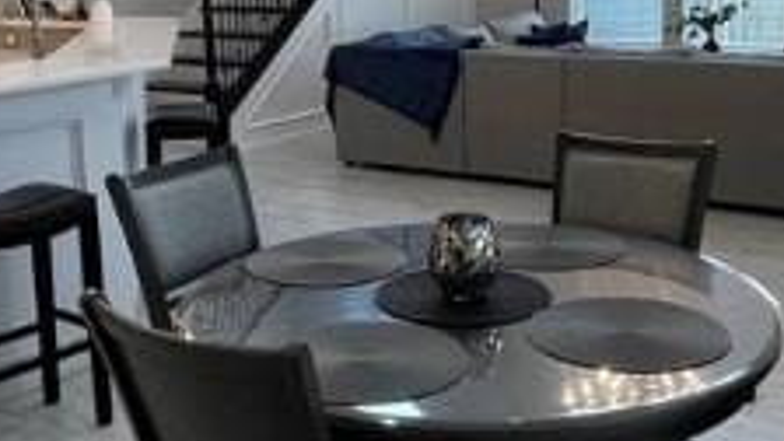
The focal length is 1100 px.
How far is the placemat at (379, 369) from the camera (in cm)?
195.5
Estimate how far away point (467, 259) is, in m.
2.217
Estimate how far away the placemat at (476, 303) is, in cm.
222.5
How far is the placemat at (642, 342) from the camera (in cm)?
204.3
